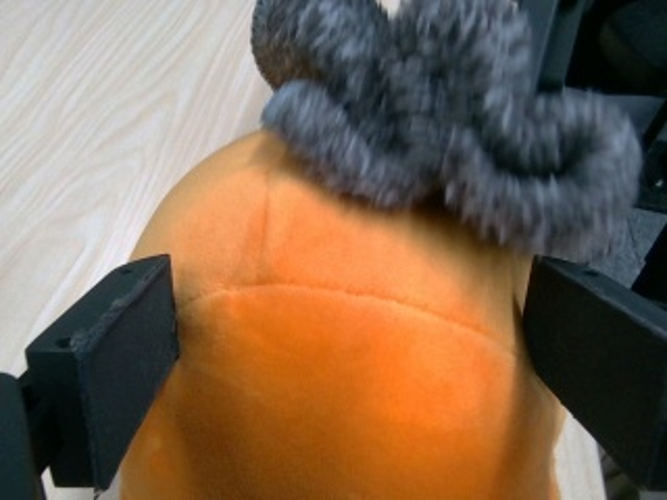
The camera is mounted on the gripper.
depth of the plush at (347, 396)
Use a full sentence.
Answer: Relative to the camera, the plush at (347, 396) sits at a depth of 8.6 cm.
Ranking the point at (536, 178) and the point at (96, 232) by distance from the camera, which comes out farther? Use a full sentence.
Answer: Of the point at (536, 178) and the point at (96, 232), the more remote from the camera is the point at (96, 232).
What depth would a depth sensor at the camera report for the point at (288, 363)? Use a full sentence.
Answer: The distance between the lens and the point at (288, 363) is 8.7 cm.
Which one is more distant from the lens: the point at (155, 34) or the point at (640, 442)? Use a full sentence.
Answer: Measured from the camera, the farther of the point at (155, 34) and the point at (640, 442) is the point at (155, 34).
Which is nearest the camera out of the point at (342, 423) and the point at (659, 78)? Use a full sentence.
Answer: In the comparison between the point at (342, 423) and the point at (659, 78), the closer to the camera is the point at (342, 423).
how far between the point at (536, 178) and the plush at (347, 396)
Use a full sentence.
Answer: A string stretched from the point at (536, 178) to the plush at (347, 396) would measure 6.0 cm.
